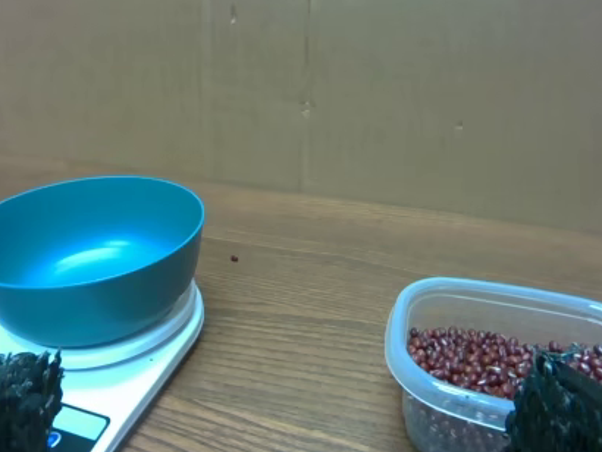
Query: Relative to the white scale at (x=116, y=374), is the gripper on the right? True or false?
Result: True
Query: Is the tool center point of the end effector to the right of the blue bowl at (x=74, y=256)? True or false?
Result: True
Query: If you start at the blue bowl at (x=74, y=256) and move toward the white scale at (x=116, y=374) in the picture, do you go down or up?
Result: down
